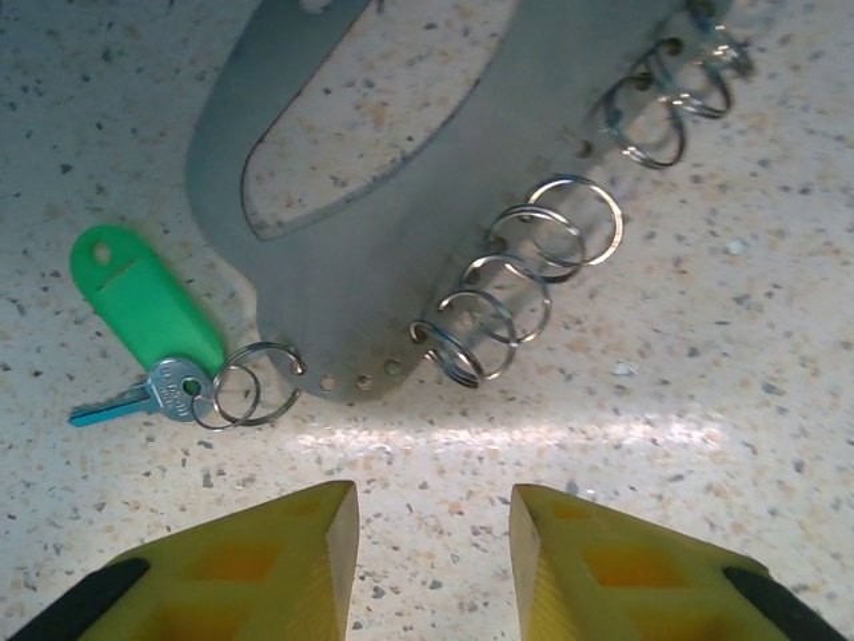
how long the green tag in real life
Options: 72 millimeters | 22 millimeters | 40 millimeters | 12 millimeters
40 millimeters
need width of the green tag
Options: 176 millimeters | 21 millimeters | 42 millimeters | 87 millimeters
21 millimeters
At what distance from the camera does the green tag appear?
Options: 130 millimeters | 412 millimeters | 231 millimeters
130 millimeters
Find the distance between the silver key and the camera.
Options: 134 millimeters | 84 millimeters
134 millimeters
